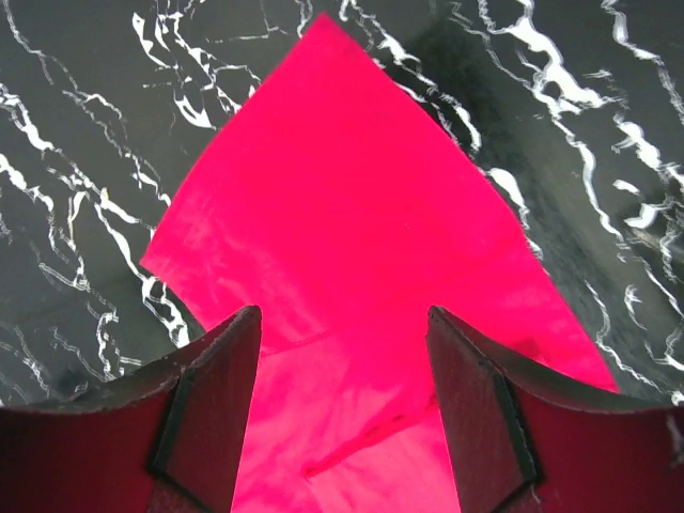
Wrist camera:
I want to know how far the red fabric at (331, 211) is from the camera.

approximately 25.5 centimetres

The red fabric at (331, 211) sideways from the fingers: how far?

left 0.7 centimetres

